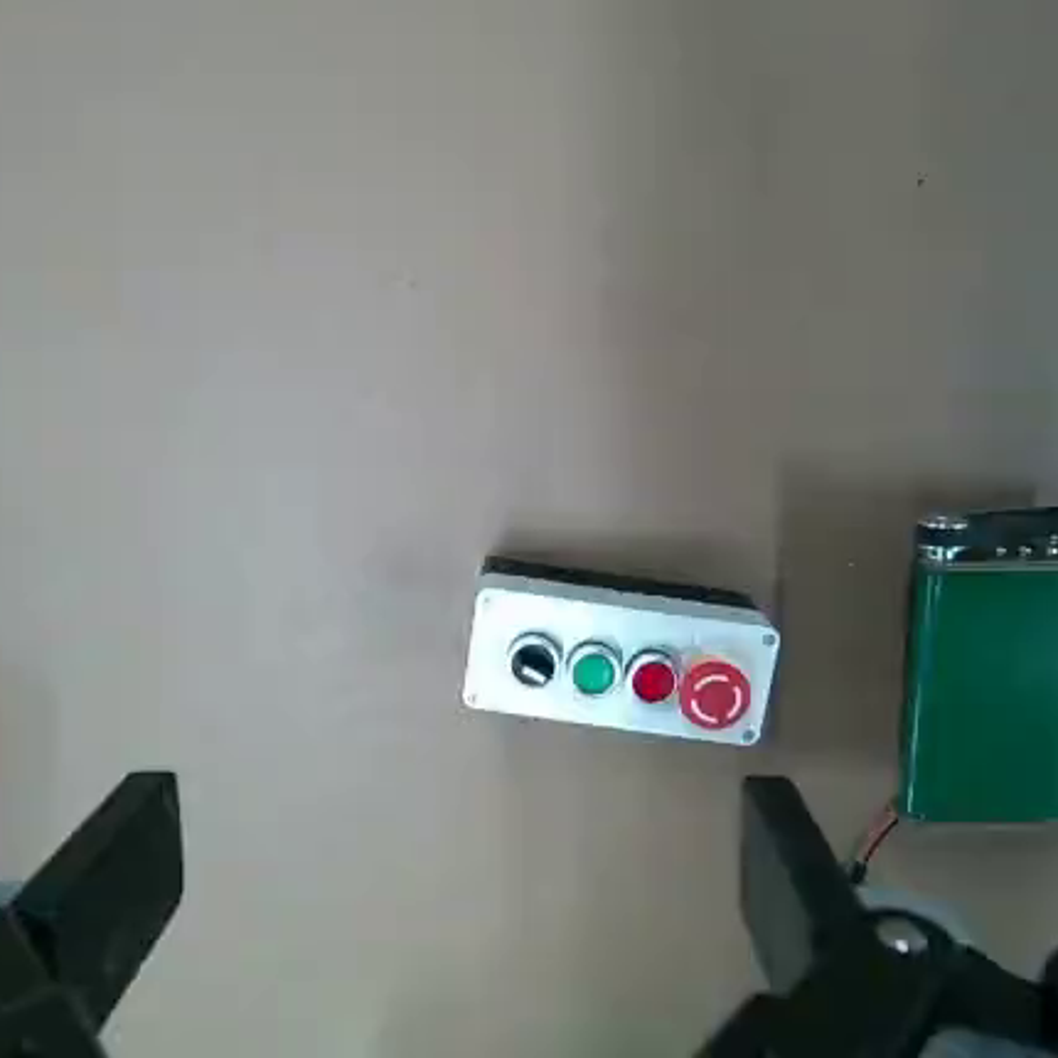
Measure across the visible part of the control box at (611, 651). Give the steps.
Real size ≈ 16.9 cm
Edge pixels: (473, 631), (773, 675)
Size in pixels = √((773 - 473)² + (675 - 631)²) = 303 px
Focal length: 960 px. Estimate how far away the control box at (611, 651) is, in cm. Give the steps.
Distance from the camera = focal length × real size / size in pixels = 960 × 16.9 / 303 = 53.5 cm
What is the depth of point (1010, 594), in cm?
52.7
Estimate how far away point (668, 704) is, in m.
0.528
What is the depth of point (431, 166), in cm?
54.7
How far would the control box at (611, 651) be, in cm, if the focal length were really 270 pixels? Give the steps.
Distance from the camera = focal length × real size / size in pixels = 270 × 16.9 / 303 = 15.1 cm
